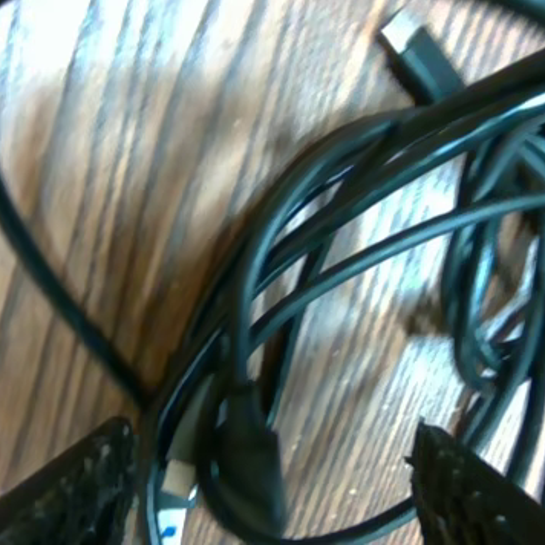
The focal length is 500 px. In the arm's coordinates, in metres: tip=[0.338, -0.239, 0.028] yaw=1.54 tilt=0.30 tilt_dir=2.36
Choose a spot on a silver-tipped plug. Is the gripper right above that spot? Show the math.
Silver-tipped plug: at (403, 28)
Spot straight below the gripper: (273, 436)
Error right in the picture ~ 0.037 m
Error up in the picture ~ 0.083 m
Picture right, in the arm's axes = (cos(yaw), sin(yaw)) = (cos(1.54), sin(1.54)) = (0.031, 1.000)
Picture up, in the arm's axes = (-sin(yaw), cos(yaw)) = (-1.000, 0.031)
Move = error right * picture right + error up * picture up = 0.037 * (0.031, 1.000) + 0.083 * (-1.000, 0.031) = (-0.082, 0.040) m
Goal = tip + move = (0.338, -0.239) + (-0.082, 0.040) = (0.256, -0.199) m
Distance to move = sqrt((-0.082)**2 + 0.040**2) = 0.091 m
Lined up (within 0.02 m)? 0.091 >= 0.02, so no
